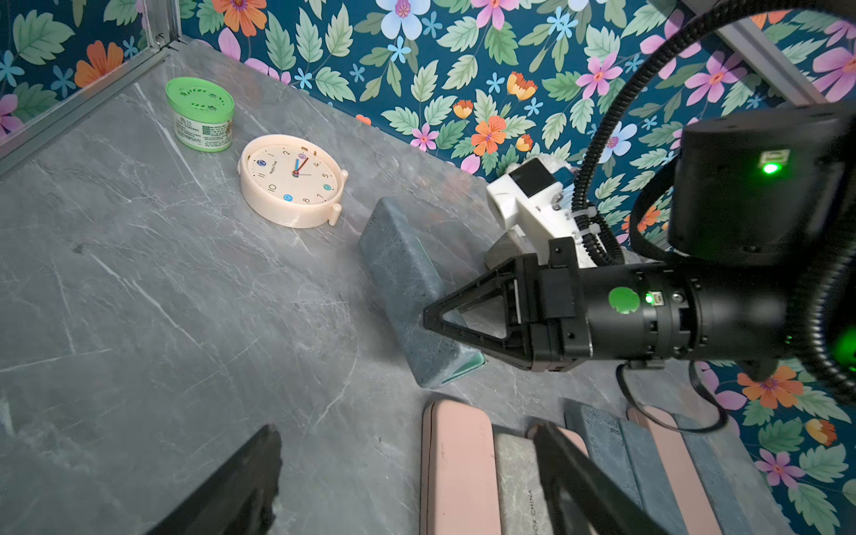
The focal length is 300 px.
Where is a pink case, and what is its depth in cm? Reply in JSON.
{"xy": [459, 509], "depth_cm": 25.6}
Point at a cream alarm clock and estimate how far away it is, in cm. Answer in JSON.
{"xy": [292, 179], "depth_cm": 38.3}
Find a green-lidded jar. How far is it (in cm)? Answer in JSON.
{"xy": [200, 101], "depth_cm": 35.6}
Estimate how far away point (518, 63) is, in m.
0.528
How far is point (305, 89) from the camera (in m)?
0.568
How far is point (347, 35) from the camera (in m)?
0.506
